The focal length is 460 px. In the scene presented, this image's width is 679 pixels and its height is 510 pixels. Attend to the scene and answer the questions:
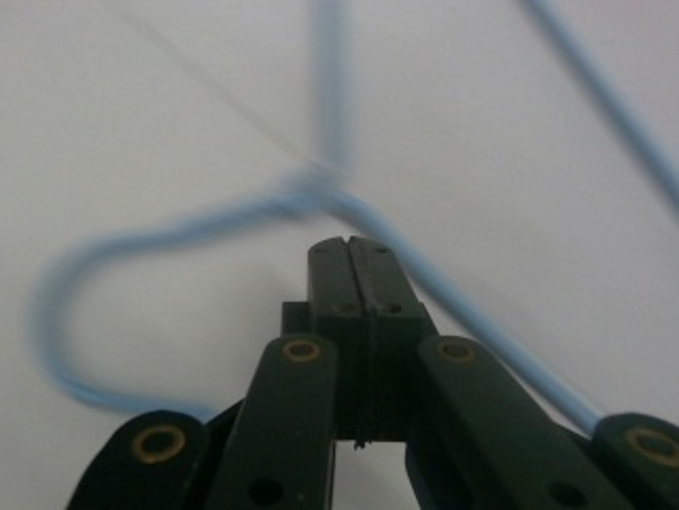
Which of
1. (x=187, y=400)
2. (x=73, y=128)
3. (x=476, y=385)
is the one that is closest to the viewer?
(x=476, y=385)

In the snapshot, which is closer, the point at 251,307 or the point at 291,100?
the point at 251,307

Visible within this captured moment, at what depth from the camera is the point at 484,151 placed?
0.15 metres

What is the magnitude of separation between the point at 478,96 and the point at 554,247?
0.187ft

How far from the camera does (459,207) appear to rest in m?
0.15

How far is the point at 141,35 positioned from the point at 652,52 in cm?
18.3

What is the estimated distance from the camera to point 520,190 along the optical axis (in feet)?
0.49

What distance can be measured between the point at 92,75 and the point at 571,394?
18.5 centimetres

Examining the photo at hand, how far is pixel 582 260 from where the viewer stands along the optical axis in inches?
5.66

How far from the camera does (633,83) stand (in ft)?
0.54

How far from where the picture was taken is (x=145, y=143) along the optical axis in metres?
0.15

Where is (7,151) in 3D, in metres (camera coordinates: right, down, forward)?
(-0.113, -0.035, 0.147)

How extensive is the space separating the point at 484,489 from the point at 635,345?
11.0 cm

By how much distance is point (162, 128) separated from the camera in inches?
6.00

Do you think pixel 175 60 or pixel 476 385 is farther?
pixel 175 60

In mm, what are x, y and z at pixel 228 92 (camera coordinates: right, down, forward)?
(-39, -57, 158)

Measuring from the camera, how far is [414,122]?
0.16 meters
